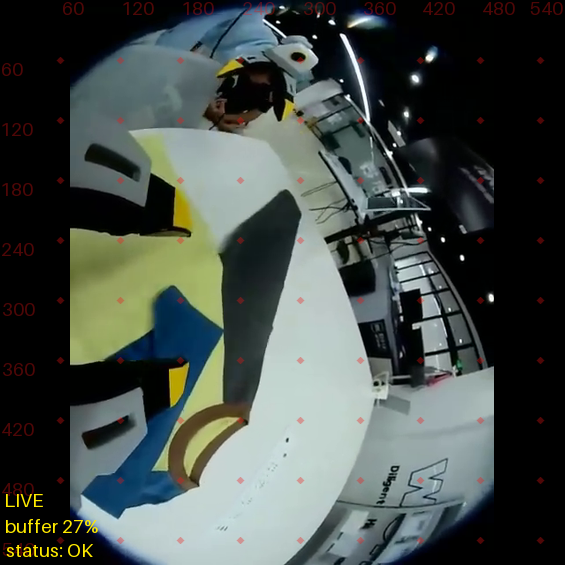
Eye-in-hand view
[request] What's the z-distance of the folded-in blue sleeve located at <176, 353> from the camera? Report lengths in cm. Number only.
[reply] 16.7
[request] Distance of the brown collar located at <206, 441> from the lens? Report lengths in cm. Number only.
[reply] 15.7
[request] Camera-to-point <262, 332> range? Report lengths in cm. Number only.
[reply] 26.6
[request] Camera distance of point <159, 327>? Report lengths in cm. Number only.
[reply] 15.9
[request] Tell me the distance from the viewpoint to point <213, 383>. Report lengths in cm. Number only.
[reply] 19.0
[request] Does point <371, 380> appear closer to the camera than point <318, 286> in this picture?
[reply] no
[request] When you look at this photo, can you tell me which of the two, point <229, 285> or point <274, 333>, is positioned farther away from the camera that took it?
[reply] point <274, 333>
